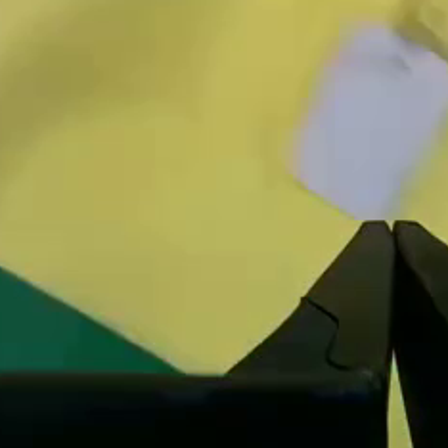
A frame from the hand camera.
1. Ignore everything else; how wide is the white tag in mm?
33 millimeters
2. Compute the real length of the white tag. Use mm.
50 millimeters
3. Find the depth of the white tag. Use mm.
167 millimeters
